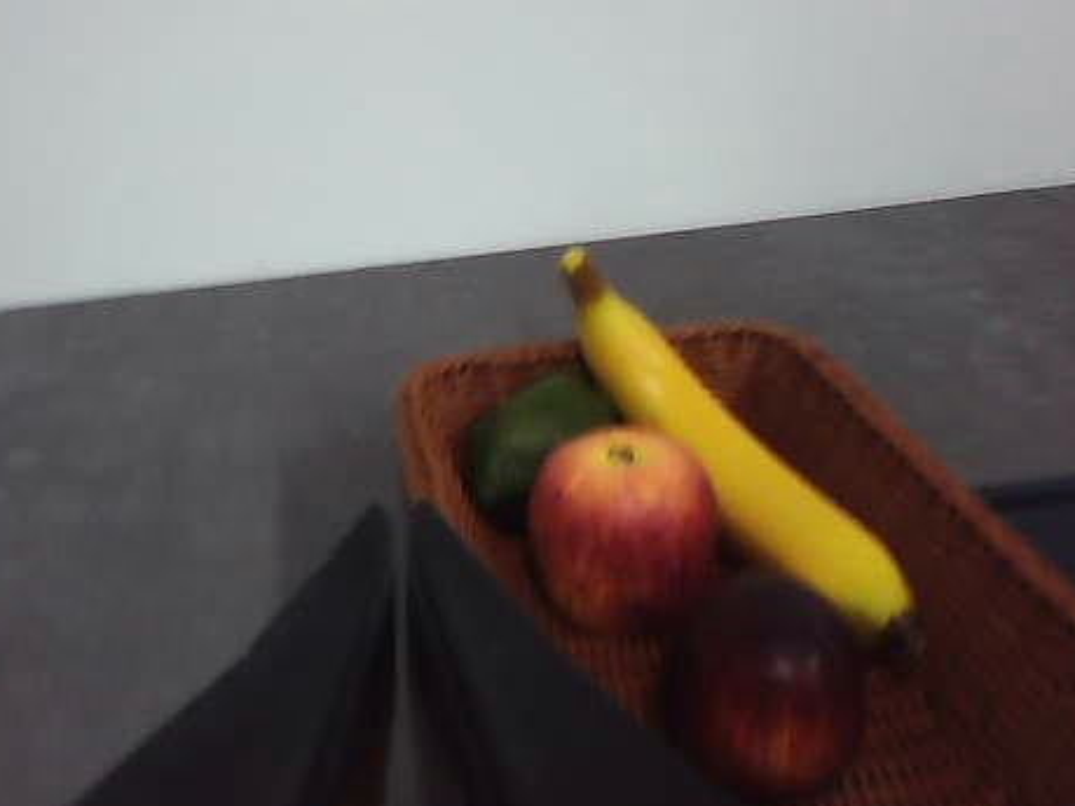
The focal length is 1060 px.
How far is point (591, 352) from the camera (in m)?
0.48
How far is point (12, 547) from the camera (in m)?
0.50
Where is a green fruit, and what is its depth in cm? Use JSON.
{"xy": [516, 432], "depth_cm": 44.5}
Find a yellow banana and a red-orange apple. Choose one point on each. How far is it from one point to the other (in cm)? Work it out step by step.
Yellow banana: pixel (783, 518), depth ≈ 39.4 cm
Red-orange apple: pixel (621, 500), depth ≈ 37.4 cm
Difference across the image ≈ 6.5 cm
Depth difference = 39.4 - 37.4 = 2.0 cm
Total distance = sqrt(difference across the image^2 + depth difference^2) = sqrt(6.5^2 + 2.0^2) = 6.8 cm
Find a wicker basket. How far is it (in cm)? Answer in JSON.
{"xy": [1005, 736], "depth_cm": 32.9}
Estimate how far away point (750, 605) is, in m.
0.32
